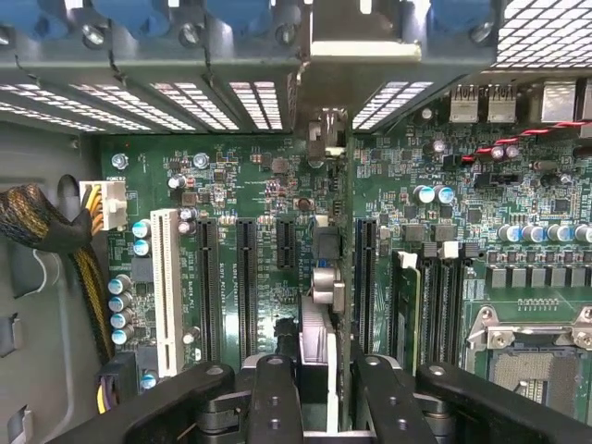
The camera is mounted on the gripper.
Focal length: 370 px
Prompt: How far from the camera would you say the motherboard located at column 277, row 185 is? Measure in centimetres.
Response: 18.8 centimetres or so.

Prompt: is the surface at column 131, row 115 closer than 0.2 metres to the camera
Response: yes

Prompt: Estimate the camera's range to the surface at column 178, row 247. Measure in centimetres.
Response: The depth is 18.9 centimetres.

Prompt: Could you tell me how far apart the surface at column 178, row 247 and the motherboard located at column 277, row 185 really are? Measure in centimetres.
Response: Estimated: 6.1 centimetres.

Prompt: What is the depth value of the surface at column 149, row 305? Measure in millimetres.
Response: Around 195 millimetres.

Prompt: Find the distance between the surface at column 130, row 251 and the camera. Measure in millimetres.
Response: Depth: 192 millimetres.

